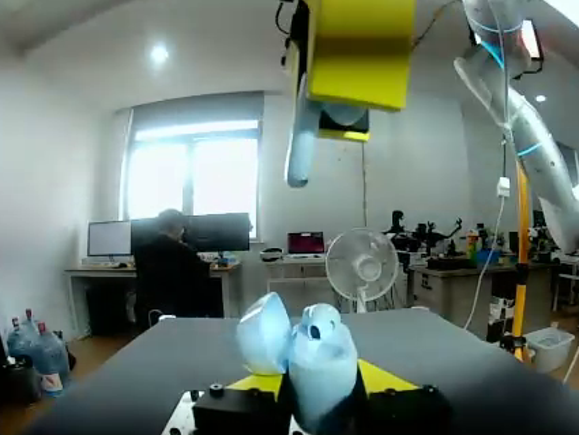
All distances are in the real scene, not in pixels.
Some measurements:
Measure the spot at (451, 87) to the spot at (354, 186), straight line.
about 164.2 cm

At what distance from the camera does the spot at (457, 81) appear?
about 248.1 cm

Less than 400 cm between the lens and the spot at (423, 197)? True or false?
true

